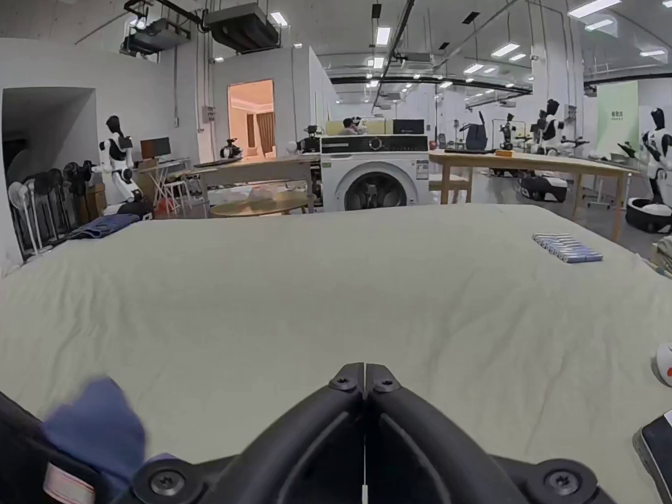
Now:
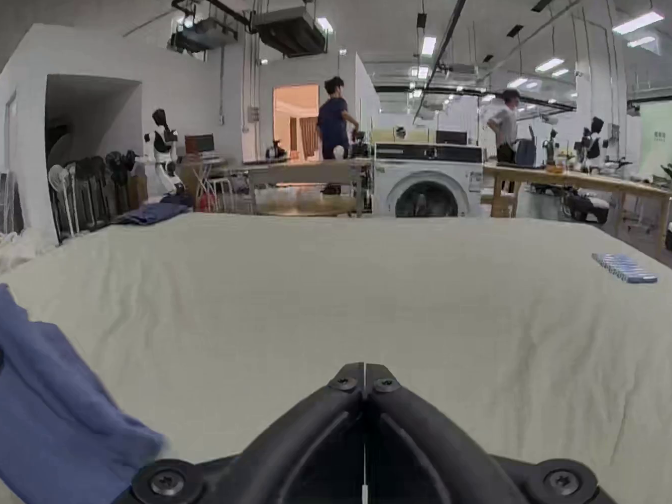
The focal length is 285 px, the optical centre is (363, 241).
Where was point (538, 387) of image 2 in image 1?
[452, 379]
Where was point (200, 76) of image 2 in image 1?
[153, 79]
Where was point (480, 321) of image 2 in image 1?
[401, 313]
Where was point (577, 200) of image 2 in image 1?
[535, 181]
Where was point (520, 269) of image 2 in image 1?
[453, 257]
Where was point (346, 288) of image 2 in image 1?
[275, 288]
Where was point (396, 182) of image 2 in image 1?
[343, 175]
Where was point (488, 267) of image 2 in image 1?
[420, 257]
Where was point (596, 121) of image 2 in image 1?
[552, 103]
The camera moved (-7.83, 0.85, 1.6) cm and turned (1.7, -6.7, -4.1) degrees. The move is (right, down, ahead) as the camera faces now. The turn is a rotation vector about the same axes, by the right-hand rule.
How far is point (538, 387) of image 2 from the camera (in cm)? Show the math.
In image 1: (452, 379)
Lens distortion: too large to triangulate
Estimated depth ≈ 26.7 cm
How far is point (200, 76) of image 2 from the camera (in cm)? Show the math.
In image 1: (153, 79)
Lens distortion: too large to triangulate
Estimated depth ≈ 470.0 cm
